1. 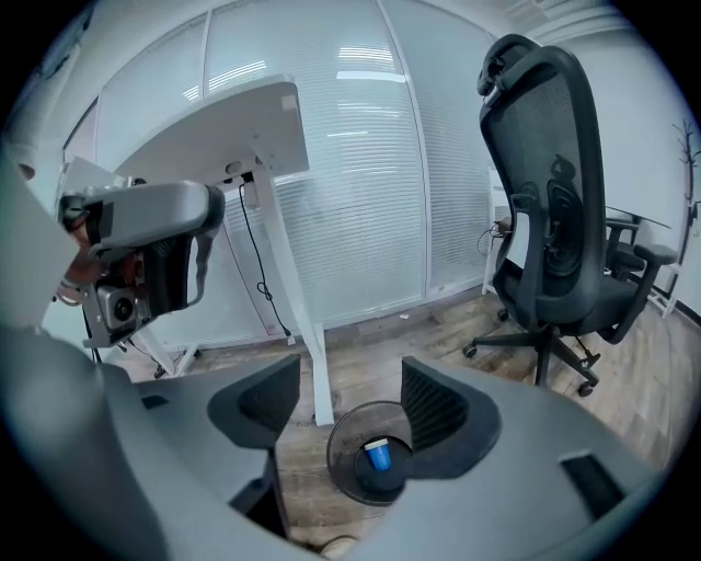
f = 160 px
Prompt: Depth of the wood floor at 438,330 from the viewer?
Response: The depth of the wood floor at 438,330 is 32.4 in.

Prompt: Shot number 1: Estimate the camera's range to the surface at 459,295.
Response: Measured from the camera, the surface at 459,295 is 41.4 in away.

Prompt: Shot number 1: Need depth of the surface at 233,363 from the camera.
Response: From where the picture was taken, the surface at 233,363 is about 30.1 in away.

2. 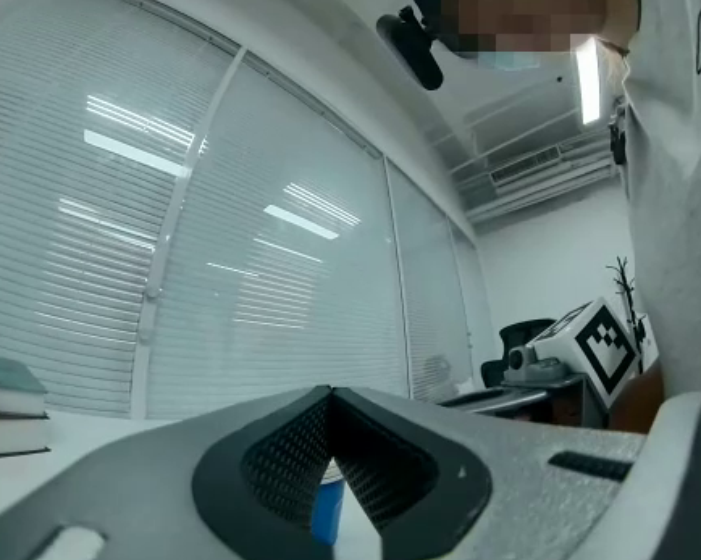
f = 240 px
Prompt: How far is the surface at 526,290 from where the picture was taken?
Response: The depth of the surface at 526,290 is 111.6 in.

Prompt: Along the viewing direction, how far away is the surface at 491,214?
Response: Measured from the camera, the surface at 491,214 is 123.3 in away.

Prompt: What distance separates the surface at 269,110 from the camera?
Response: The z-distance from the camera to the surface at 269,110 is 36.2 in.

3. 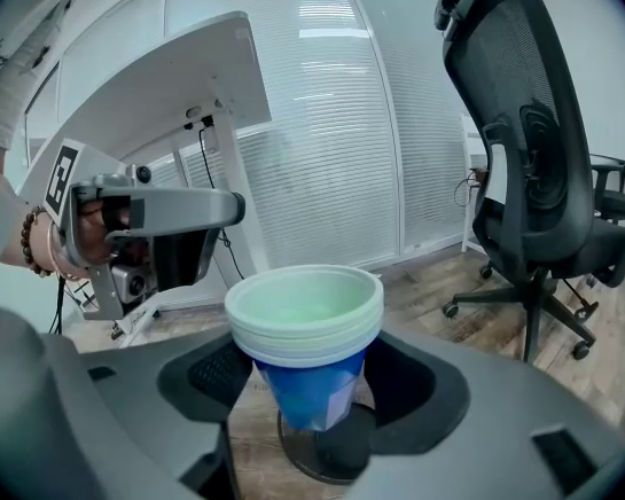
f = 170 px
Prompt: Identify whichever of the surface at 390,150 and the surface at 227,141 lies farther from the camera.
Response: Between the surface at 390,150 and the surface at 227,141, the more distant from the lens is the surface at 390,150.

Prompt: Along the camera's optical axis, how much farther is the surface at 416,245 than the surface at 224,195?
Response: In this image, the surface at 416,245 is behind the surface at 224,195 by roughly 36.2 in.

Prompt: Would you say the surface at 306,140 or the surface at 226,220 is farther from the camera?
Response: Ranking the surface at 306,140 and the surface at 226,220 by depth, the farther comes out as the surface at 306,140.

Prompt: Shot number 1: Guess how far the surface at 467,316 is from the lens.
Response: The depth at the surface at 467,316 is 33.7 in.

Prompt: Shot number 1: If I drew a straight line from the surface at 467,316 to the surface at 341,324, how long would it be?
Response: Measured point to point, the surface at 467,316 and the surface at 341,324 are 30.9 in apart.

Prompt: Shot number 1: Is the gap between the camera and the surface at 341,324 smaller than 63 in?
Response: Yes.

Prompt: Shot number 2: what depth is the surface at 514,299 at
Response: The camera sees the surface at 514,299 at a depth of 114.4 in.

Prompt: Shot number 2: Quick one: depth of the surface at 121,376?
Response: Relative to the camera, the surface at 121,376 sits at a depth of 15.5 in.

